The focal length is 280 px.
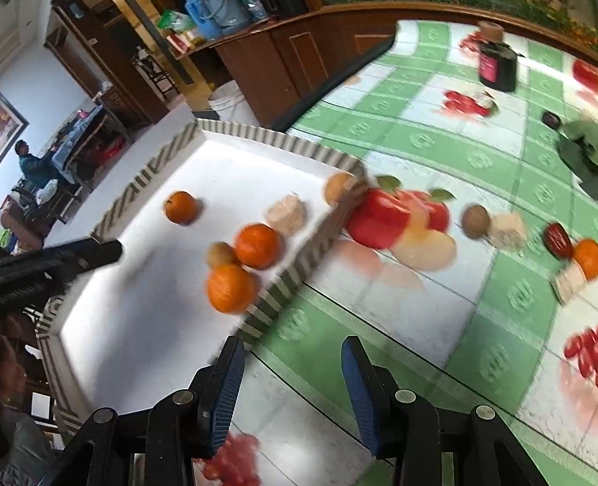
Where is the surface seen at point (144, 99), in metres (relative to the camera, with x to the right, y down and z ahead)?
(-1.908, -1.887, 2.754)

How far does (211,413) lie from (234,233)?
0.177 m

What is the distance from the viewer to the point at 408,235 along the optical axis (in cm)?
18.7

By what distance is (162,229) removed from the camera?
26.1cm

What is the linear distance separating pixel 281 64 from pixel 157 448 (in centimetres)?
144.2

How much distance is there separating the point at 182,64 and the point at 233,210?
1956mm

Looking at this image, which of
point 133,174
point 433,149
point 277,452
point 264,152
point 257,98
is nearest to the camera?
point 277,452

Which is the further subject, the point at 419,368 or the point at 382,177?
the point at 382,177

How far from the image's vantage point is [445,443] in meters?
0.056

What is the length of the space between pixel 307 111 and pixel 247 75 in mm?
1298

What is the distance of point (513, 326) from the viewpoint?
12.7 cm

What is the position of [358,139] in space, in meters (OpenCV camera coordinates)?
(0.060, -0.105, 0.262)

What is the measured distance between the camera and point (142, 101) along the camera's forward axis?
2.737 metres

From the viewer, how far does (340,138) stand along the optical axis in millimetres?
271

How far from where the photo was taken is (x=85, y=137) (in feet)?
8.016

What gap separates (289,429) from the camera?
13.9cm

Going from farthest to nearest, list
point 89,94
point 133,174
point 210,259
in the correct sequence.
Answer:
point 89,94
point 133,174
point 210,259

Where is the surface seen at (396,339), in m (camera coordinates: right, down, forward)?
(0.059, 0.057, 0.152)

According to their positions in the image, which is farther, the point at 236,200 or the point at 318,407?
the point at 236,200

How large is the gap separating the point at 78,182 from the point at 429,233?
379.6cm

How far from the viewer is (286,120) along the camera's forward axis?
12.13 inches

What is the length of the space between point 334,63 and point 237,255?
1.344 meters

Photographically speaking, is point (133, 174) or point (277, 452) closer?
point (277, 452)
